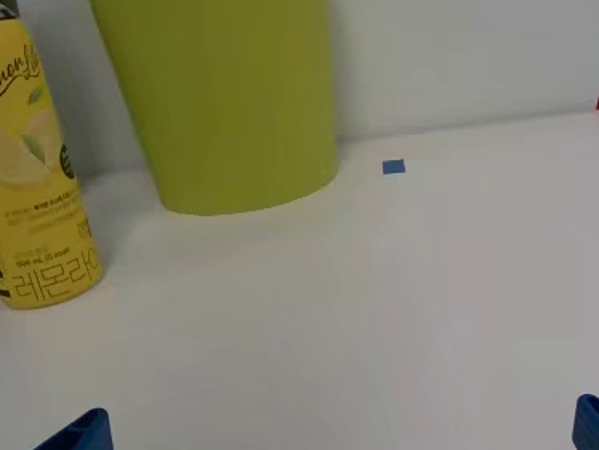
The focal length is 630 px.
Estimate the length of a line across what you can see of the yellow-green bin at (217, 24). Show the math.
Physical size ≈ 16.6 cm
Edges: (108, 51), (328, 35)
Size in pixels = √((328 − 108)² + (51 − 35)²) = 221 px
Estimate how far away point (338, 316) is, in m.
0.326
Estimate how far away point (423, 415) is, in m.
0.247
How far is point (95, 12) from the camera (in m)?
0.452
